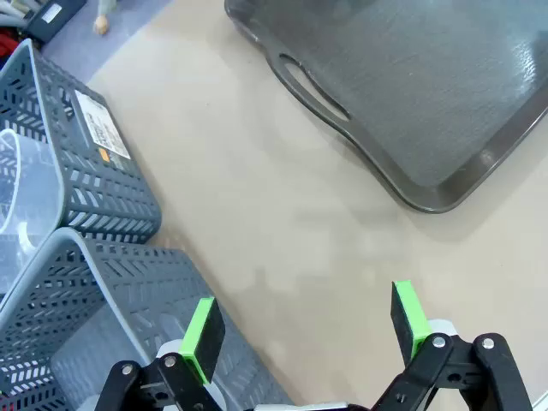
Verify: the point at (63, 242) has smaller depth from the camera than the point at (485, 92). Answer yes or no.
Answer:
yes
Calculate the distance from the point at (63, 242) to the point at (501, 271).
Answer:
roughly 12.6 inches
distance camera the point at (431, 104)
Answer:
roughly 9.0 inches
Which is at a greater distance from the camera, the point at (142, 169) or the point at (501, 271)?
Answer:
the point at (142, 169)
